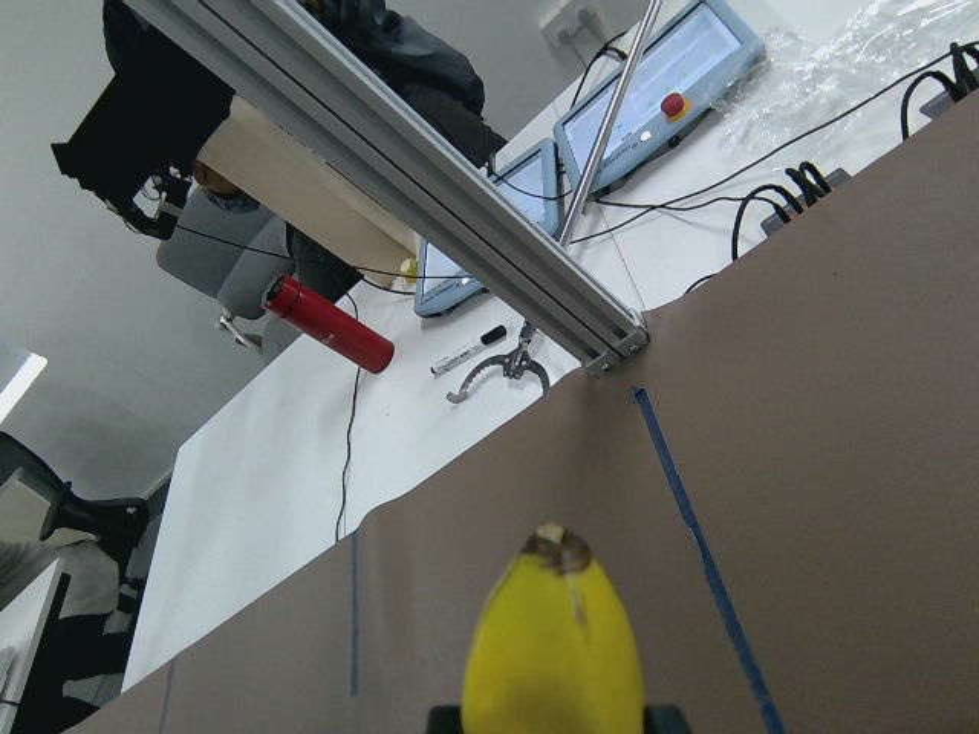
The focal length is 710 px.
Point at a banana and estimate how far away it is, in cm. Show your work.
Pixel: (552, 669)
Edges: (476, 629), (630, 629)
Size in the image = 630 - 476 = 154 px
Physical size ~ 3.1 cm
Depth = focal length * physical size / size in the image = 710 * 3.1 / 154 = 14.3 cm
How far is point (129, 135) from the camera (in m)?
1.083
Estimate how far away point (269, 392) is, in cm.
149.2
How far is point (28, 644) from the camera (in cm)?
180.3
